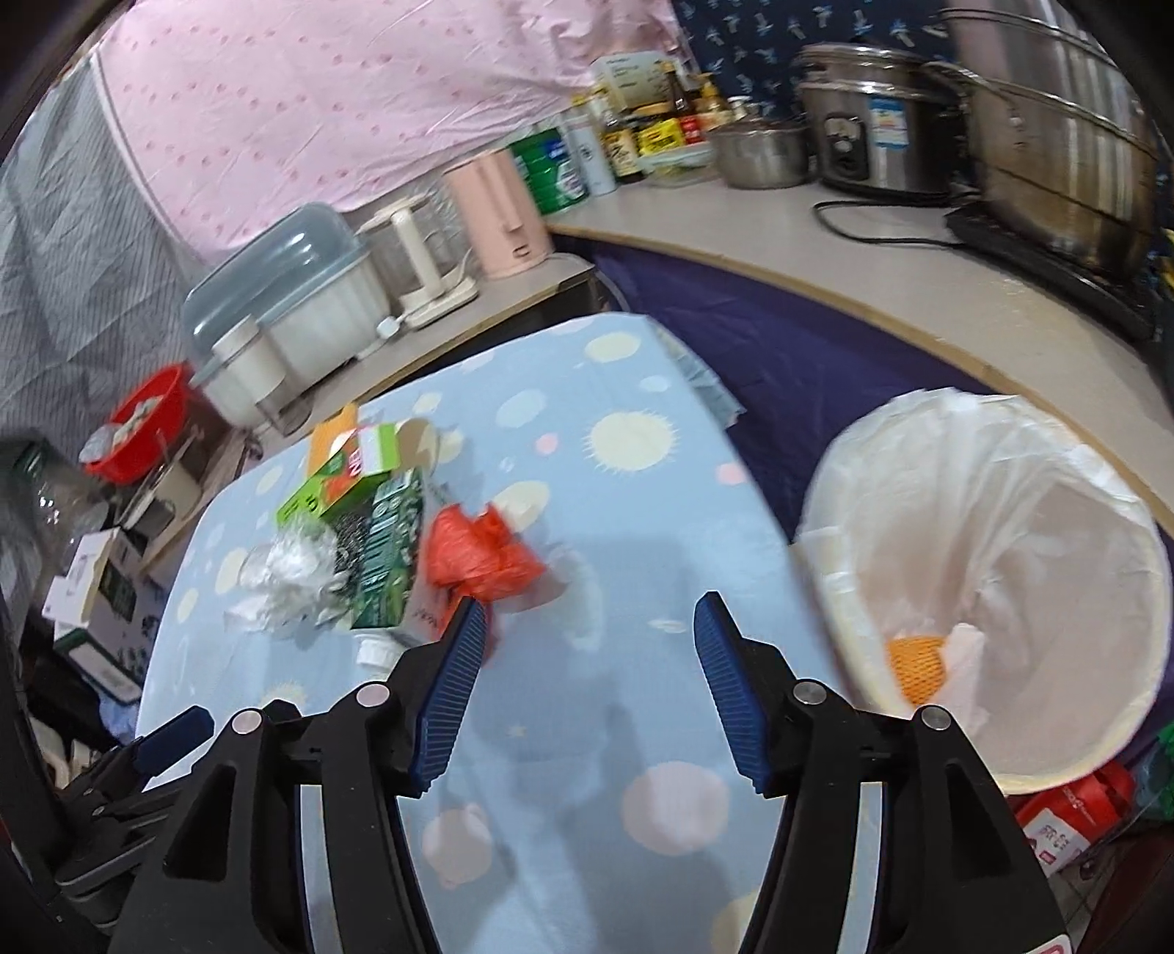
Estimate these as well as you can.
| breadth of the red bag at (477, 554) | 5.5 centimetres |
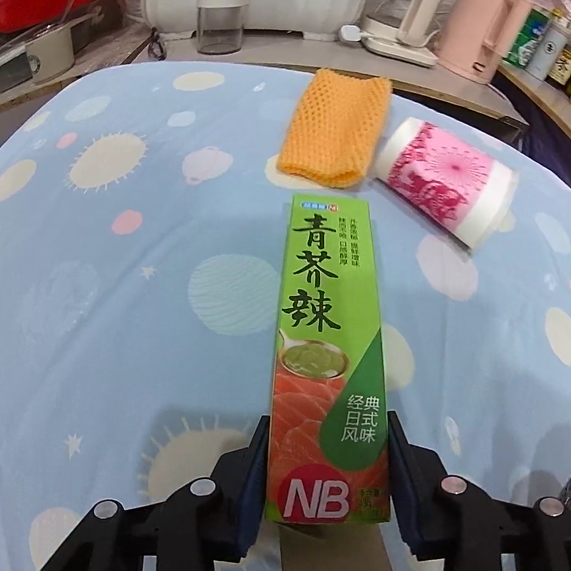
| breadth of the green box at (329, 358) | 3.7 centimetres |
